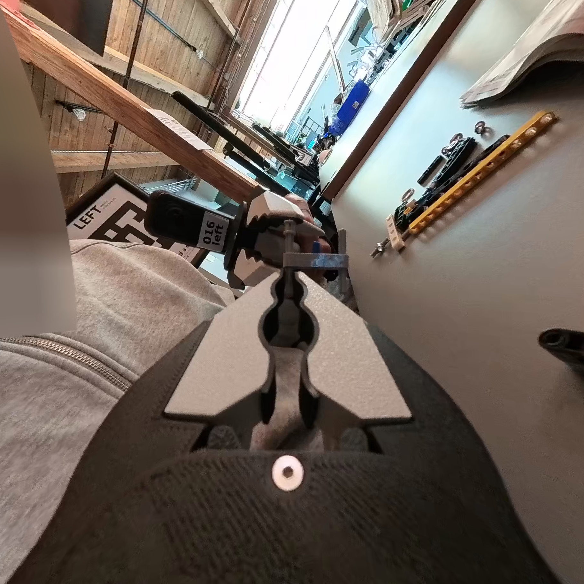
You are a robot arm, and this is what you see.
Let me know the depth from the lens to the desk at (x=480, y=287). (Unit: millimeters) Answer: Depth: 138 millimeters.
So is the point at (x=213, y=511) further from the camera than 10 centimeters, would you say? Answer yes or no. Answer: No.
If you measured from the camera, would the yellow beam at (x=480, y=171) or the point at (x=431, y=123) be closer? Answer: The yellow beam at (x=480, y=171) is closest.
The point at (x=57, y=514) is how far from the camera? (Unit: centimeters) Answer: Approximately 4.7 centimeters.
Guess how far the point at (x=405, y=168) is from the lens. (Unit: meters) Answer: 0.346 meters, roughly.
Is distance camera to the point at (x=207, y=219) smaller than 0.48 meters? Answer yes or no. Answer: Yes.
